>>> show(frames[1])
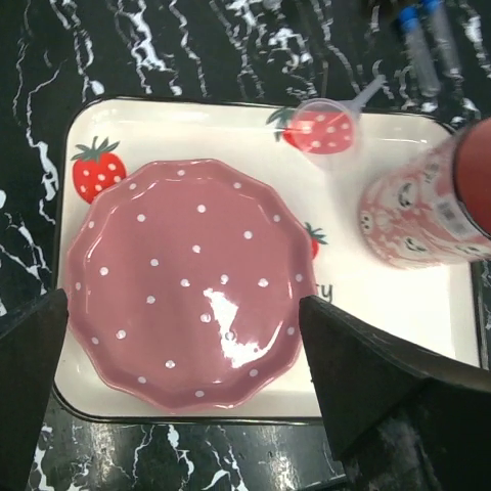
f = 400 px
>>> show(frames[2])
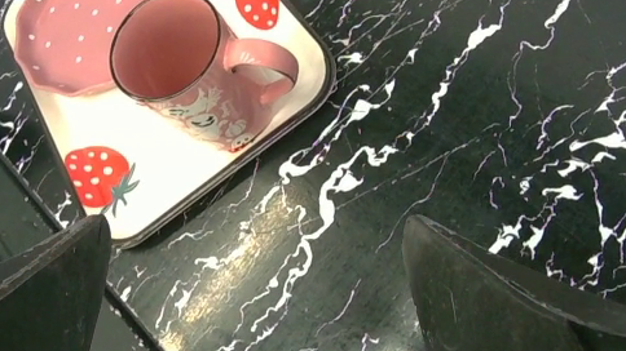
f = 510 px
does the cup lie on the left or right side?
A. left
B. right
A
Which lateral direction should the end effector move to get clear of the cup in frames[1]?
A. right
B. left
B
